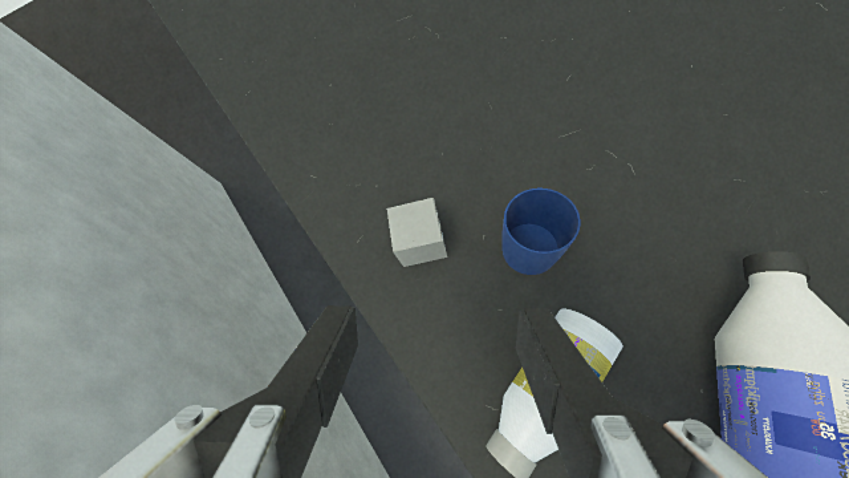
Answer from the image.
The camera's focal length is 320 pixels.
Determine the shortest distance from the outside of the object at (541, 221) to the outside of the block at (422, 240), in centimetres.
4.7 centimeters
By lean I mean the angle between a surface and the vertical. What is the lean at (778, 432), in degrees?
41°
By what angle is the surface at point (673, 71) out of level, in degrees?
0°
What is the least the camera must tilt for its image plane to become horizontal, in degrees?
25°
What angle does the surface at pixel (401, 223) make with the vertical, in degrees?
90°
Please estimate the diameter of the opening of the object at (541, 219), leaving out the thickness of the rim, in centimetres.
4.9 centimeters
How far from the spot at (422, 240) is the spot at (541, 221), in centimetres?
10.7 centimeters
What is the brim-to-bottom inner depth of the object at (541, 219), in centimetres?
5.6 centimeters
